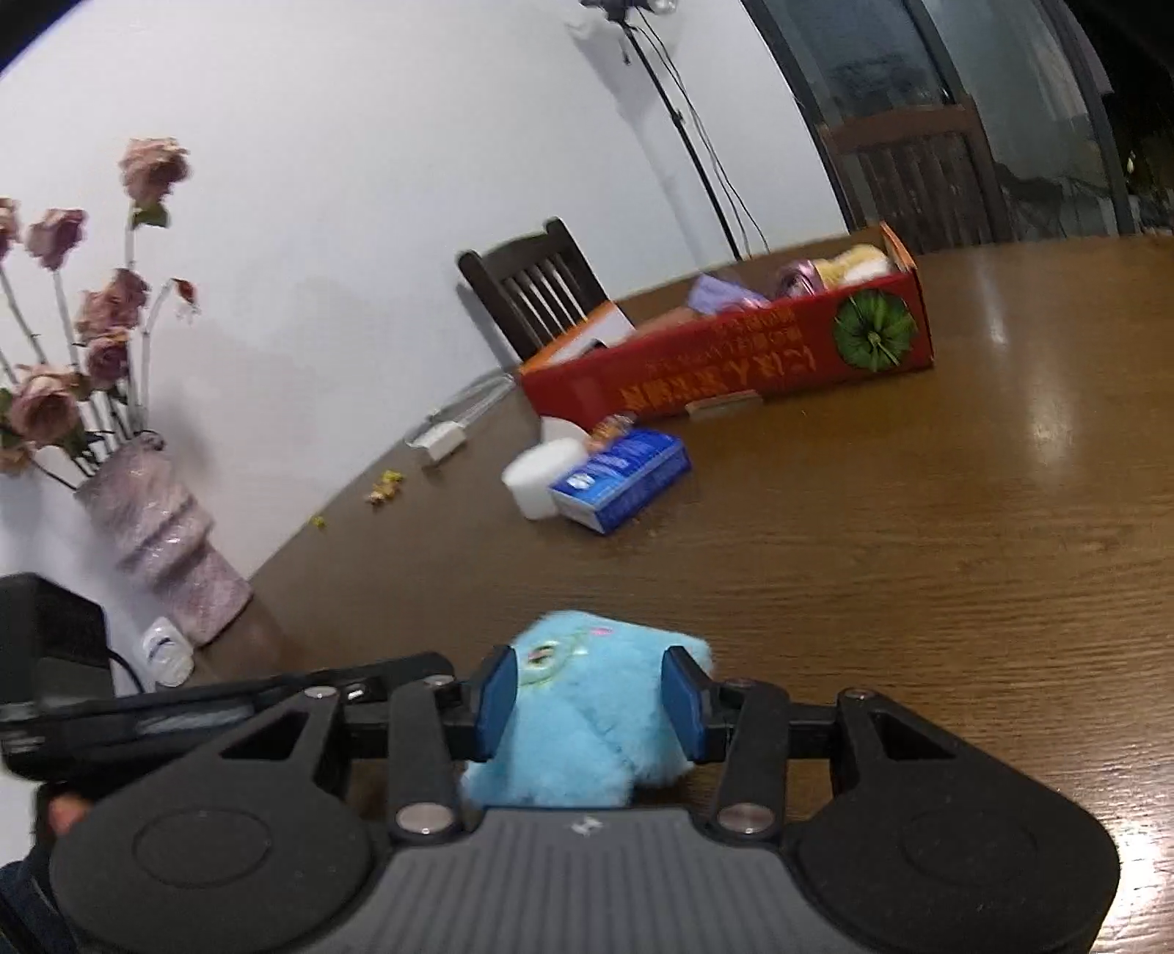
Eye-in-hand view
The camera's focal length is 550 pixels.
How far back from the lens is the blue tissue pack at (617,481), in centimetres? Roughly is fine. 31 centimetres
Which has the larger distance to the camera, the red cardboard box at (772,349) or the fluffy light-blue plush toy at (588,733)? The red cardboard box
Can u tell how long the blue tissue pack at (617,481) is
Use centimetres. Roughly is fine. 8 centimetres
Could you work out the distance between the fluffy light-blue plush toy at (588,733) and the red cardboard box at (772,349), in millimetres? 305 millimetres
